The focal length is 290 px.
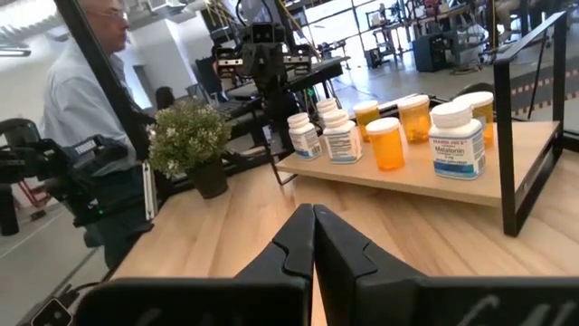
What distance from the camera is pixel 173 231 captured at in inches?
22.22

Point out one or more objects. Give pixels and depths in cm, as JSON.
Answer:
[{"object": "shelf", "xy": [412, 177], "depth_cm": 37.4}, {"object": "person", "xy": [77, 91], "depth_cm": 76.7}]

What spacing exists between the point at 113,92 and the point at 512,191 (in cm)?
74.6

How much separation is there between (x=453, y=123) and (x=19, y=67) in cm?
338.9

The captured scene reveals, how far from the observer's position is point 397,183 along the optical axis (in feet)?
1.230

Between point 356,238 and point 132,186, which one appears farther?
point 132,186

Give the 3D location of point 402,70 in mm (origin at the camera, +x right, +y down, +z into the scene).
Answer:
(1869, -1515, 4732)

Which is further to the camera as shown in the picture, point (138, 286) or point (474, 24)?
point (474, 24)

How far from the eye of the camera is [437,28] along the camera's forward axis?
4033 mm

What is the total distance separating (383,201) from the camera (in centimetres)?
42.3

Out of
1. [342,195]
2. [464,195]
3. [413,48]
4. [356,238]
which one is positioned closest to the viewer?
[356,238]

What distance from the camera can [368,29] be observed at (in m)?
4.385

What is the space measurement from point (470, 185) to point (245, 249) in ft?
0.991

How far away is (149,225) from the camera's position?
2.025ft

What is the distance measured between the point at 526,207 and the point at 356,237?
335 millimetres

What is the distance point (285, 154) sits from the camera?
70.0cm

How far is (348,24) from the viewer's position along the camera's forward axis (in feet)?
14.253

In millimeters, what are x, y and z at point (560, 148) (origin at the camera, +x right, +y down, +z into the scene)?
(367, -21, 390)
